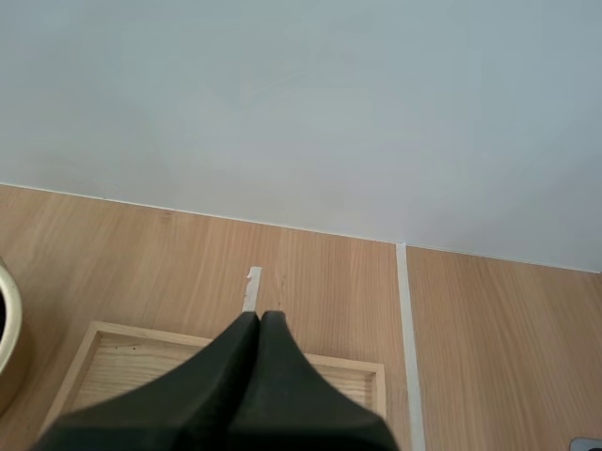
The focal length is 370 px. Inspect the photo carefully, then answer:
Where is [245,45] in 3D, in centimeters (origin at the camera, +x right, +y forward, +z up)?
(-4.1, 25.8, 13.1)

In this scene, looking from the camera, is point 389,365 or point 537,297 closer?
point 389,365

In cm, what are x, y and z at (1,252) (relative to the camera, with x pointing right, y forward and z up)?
(-30.6, 36.6, -2.3)

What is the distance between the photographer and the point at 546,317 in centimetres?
40.1

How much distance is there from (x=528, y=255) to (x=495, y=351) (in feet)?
0.44

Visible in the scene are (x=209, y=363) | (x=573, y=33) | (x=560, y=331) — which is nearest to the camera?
(x=209, y=363)

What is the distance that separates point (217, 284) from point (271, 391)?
1.057 feet

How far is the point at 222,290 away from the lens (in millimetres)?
373

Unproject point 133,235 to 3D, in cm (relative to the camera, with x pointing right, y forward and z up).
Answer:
(-18.6, 39.7, -0.7)

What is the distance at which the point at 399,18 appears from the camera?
0.770 ft

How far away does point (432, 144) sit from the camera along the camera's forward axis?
31.5cm

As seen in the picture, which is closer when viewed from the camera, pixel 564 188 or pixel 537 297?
pixel 564 188

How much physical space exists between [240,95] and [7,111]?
0.719 feet

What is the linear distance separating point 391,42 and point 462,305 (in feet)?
0.93

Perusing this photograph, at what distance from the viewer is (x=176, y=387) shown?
6.5cm

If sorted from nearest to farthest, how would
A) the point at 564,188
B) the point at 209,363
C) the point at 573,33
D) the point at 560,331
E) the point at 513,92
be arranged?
1. the point at 209,363
2. the point at 573,33
3. the point at 513,92
4. the point at 564,188
5. the point at 560,331

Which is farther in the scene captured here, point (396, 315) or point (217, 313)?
point (396, 315)

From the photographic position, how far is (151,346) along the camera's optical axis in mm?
323

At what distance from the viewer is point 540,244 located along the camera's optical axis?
414mm

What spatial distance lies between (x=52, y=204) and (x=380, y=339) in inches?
15.30

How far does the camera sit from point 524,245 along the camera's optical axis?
418mm

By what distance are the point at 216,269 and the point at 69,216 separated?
0.18 metres

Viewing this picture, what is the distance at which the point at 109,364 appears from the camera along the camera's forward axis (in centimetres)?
31.0
